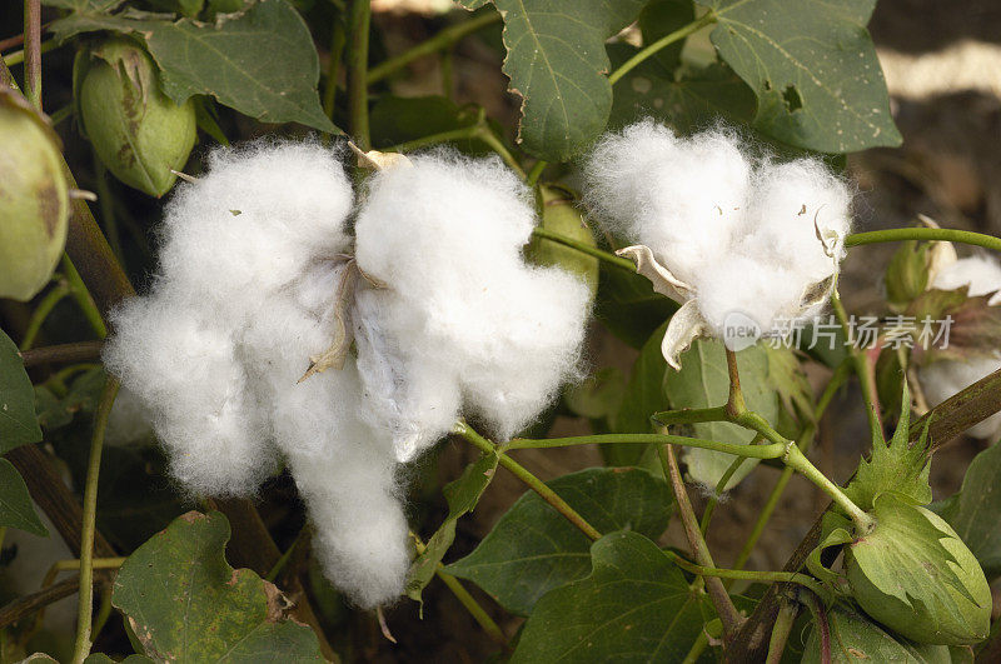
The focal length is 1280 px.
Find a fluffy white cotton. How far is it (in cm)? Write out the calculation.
Location: (263, 350)
Endpoints: (210, 159), (357, 602)
Size in pixels = √((357 − 210)² + (602 − 159)²) = 467 px
Actual size ≈ 12.1 cm
Depth = focal length × actual size / size in pixels = 1280 × 12.1 / 467 = 33.2 cm
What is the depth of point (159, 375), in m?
0.327
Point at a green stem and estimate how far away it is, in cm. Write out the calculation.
Location: (655, 439)
Endpoints: (514, 439), (785, 447)
Size in pixels = √((785 − 514)² + (447 − 439)²) = 271 px
Actual size ≈ 6.8 cm
Depth = focal length × actual size / size in pixels = 1280 × 6.8 / 271 = 32.1 cm
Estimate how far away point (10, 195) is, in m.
0.247
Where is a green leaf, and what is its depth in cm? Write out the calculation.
Location: (558, 543)
Endpoints: (471, 580), (661, 480)
Size in pixels = √((661 − 471)² + (580 − 480)²) = 215 px
Actual size ≈ 6.4 cm
Depth = focal length × actual size / size in pixels = 1280 × 6.4 / 215 = 38.1 cm
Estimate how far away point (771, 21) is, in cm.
40.7
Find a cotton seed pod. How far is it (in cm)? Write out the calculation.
Location: (134, 118)
Endpoints: (100, 45), (168, 190)
Size in pixels = √((168 − 100)² + (190 − 45)²) = 160 px
Actual size ≈ 4.5 cm
Depth = focal length × actual size / size in pixels = 1280 × 4.5 / 160 = 36.0 cm
